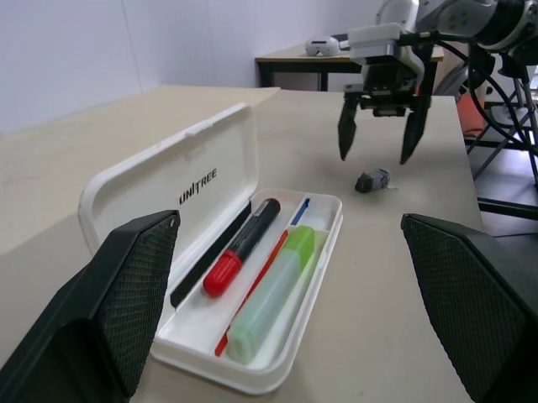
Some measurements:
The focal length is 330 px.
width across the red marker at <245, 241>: 1.7 cm
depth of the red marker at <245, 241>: 26.2 cm
